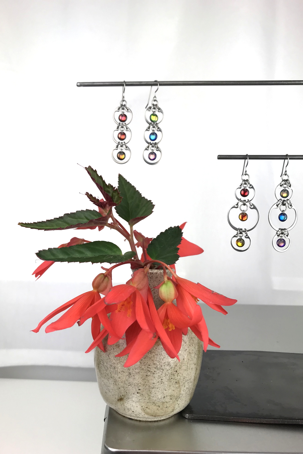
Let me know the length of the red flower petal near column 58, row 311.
3.9 centimetres end to end.
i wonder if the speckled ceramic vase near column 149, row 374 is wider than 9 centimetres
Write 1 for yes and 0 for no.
0
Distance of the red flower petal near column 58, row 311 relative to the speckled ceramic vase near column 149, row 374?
It's about 6.6 centimetres.
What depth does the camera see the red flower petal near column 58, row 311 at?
35.5 centimetres, roughly.
